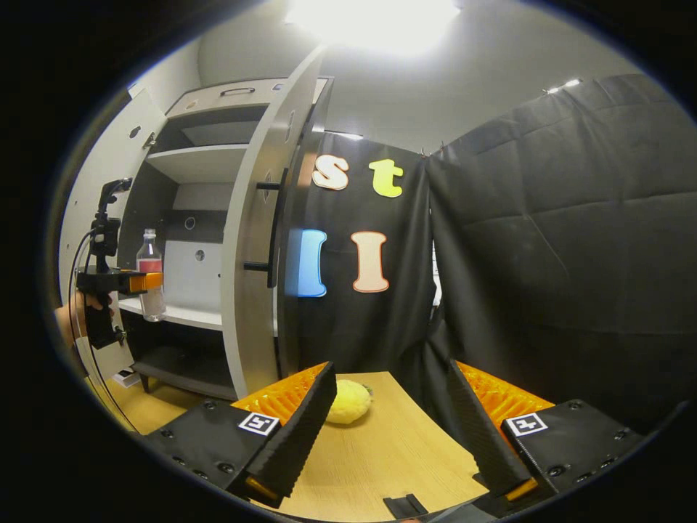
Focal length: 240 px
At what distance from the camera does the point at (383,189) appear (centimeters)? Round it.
107 cm

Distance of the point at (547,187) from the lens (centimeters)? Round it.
47 cm

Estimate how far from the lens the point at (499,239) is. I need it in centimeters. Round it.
66 cm

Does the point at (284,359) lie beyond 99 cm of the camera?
Nope

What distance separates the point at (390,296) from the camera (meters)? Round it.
1.03 m

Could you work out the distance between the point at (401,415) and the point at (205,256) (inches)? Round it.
35 in

